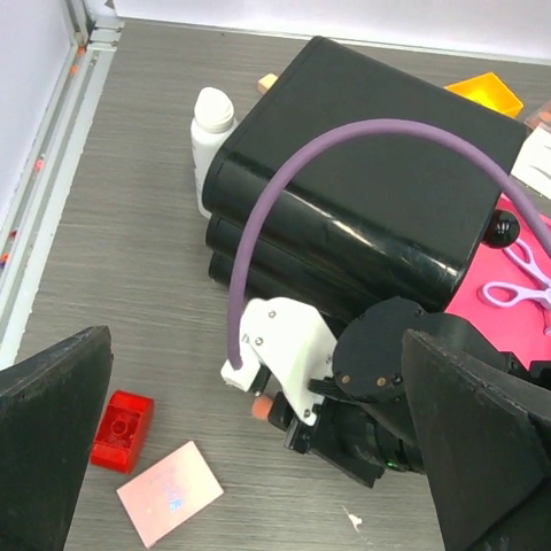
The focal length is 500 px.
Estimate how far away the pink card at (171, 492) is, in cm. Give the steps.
Actual span ≈ 7.2 cm
Endpoints: (131, 519), (209, 468)
Apparent span = √((209 − 131)² + (519 − 468)²) = 93 px
Depth = focal length × actual span / apparent span = 500 × 7.2 / 93 = 38.7 cm
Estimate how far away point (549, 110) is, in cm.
64.5
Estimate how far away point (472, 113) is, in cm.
38.0
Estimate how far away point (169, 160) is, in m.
0.579
